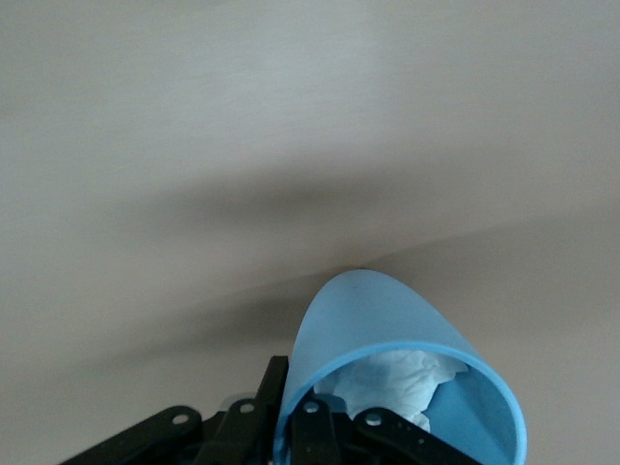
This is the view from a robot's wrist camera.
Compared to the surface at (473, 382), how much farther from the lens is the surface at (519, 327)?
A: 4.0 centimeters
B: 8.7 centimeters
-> B
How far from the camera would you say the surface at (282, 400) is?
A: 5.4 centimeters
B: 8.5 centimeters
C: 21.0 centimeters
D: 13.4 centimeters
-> D
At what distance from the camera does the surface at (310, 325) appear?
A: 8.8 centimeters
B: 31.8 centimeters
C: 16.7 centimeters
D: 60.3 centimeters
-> C
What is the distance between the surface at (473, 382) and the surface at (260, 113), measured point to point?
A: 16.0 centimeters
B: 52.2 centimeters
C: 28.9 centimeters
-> A
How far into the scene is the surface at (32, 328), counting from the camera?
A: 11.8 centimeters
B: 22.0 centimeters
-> B
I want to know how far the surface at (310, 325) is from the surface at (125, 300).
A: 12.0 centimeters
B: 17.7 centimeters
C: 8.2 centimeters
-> A
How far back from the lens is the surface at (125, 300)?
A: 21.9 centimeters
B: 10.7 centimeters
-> A
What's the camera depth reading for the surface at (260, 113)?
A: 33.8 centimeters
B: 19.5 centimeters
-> B
